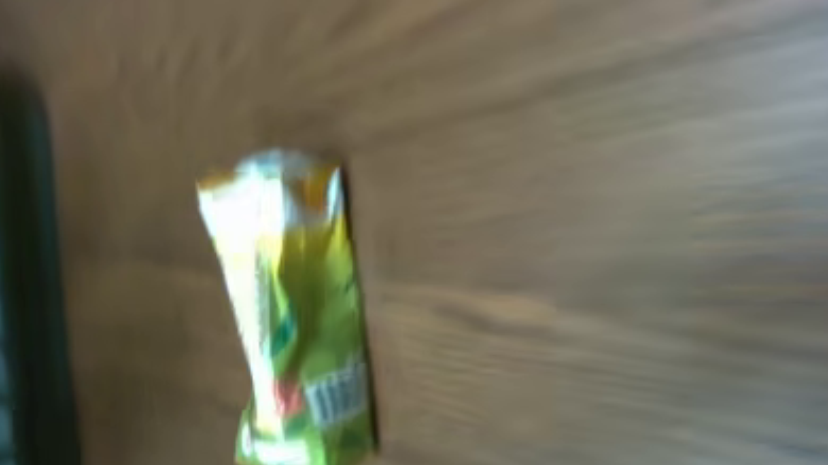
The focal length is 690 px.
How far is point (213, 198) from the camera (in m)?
0.292
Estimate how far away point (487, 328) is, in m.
0.273
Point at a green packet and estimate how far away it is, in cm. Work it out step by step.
Pixel: (291, 317)
Endpoints: (237, 325), (364, 308)
Apparent size = √((364 - 237)² + (325 - 308)²) = 128 px
Real size ≈ 5.7 cm
Distance from the camera = focal length · real size / apparent size = 690 · 5.7 / 128 = 30.7 cm
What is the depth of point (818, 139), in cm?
19.9
